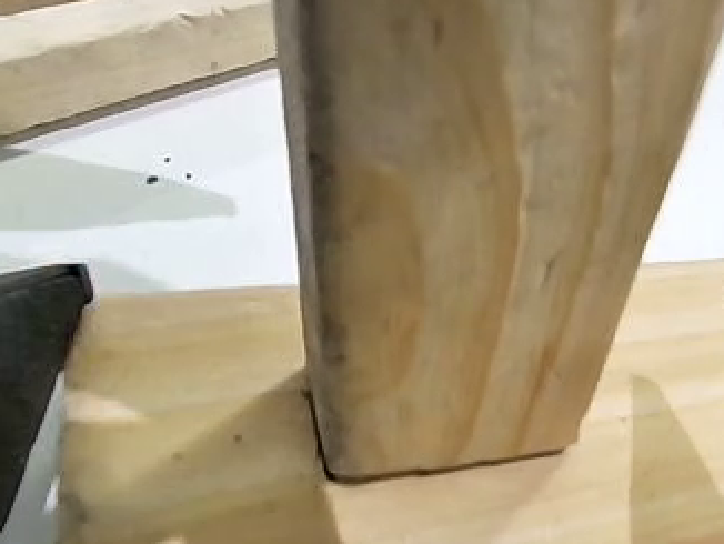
the spot at pixel 722,232 depth (from camera): 0.170 m
spatial distance the spot at pixel 722,232 to the spot at pixel 391,354: 0.128 m
the spot at pixel 496,422 range from camera: 0.092 m
the spot at pixel 263,427 depth from viewpoint: 0.099 m
